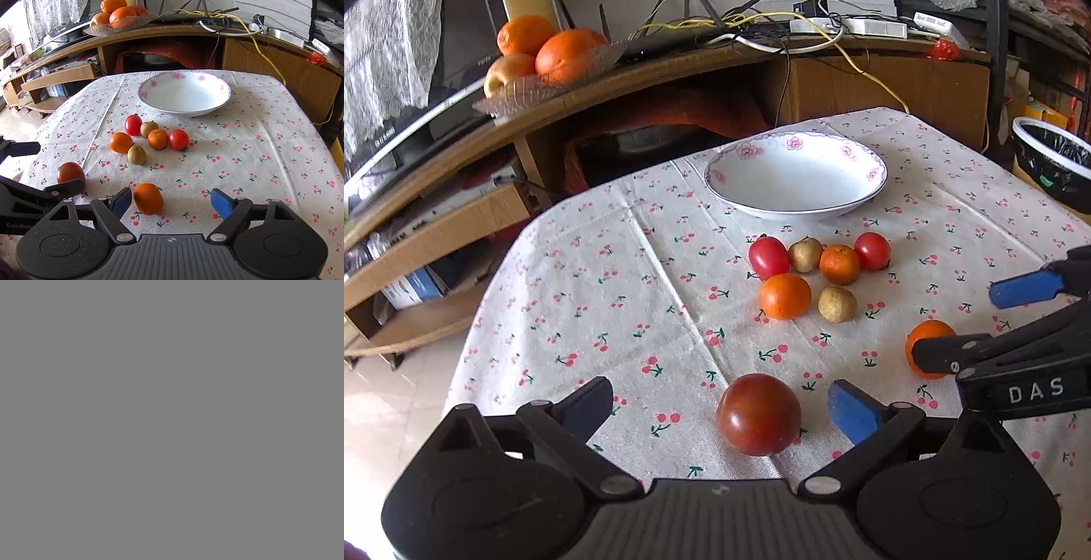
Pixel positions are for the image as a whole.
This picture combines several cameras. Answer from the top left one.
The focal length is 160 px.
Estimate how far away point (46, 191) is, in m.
0.104
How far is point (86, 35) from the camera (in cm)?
59.8
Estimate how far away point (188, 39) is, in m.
0.491
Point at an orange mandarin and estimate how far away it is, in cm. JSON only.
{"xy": [148, 202], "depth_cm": 15.2}
